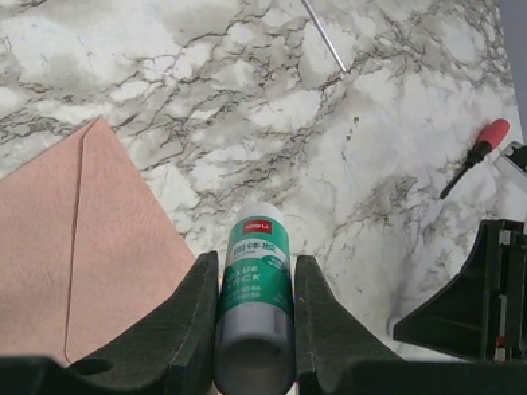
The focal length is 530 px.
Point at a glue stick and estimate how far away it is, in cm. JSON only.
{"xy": [256, 285], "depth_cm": 11.7}
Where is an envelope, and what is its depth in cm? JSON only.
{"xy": [67, 251], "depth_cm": 24.5}
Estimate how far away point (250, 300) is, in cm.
10.9
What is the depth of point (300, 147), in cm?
37.3
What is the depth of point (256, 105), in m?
0.345
